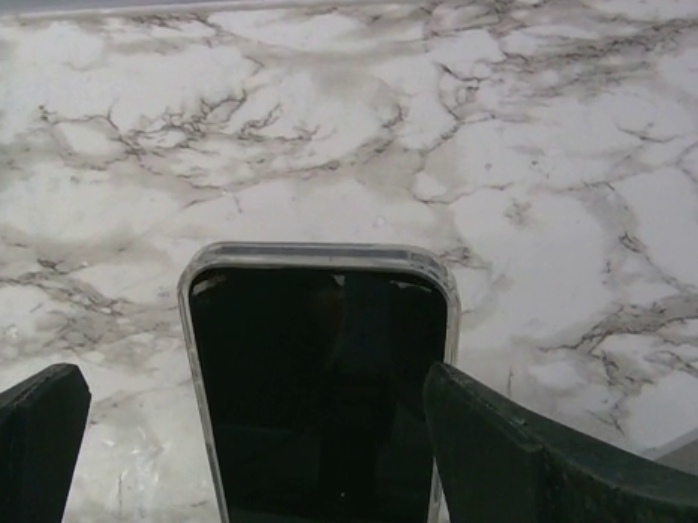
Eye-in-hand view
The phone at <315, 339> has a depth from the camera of 0.16 metres.
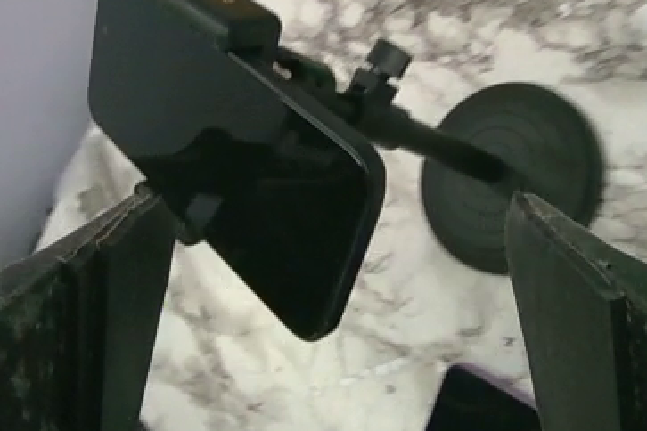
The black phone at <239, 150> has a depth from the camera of 0.21 metres.
